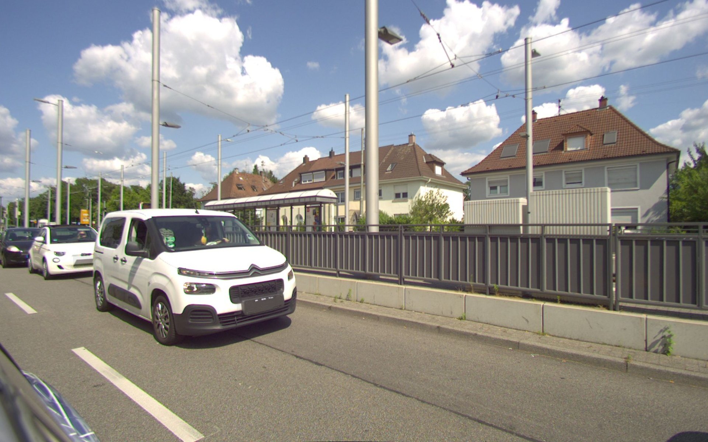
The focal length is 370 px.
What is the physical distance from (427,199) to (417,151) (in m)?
8.86

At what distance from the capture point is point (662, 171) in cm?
2363

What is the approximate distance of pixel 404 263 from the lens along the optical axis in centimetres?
591

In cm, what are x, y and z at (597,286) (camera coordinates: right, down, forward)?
(287, 75, 425)

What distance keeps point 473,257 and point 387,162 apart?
36384mm

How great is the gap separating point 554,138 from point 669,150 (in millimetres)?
7928

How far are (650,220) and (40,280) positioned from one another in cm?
1367

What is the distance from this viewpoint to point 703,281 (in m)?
3.66

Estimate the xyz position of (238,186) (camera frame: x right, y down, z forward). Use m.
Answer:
(-18.15, -5.28, 60.59)

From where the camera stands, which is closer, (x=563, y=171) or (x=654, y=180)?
(x=654, y=180)

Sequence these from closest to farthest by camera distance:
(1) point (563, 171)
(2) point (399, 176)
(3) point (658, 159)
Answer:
(3) point (658, 159)
(1) point (563, 171)
(2) point (399, 176)

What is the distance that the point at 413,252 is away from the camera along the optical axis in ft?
19.2

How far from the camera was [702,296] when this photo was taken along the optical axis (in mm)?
3629

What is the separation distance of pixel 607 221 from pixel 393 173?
3443 centimetres

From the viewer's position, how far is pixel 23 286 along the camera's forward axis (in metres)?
9.41

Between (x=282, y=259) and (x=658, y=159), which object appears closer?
(x=282, y=259)

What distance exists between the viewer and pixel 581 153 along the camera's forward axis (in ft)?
89.1

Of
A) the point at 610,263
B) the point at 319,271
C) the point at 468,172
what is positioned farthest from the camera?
the point at 468,172

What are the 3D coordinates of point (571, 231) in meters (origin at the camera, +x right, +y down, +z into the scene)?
(2.73, 0.13, 4.51)

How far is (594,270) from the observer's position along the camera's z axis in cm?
420

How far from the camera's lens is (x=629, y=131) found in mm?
26435

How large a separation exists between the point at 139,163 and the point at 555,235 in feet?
91.1

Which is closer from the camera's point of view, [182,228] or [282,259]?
[282,259]
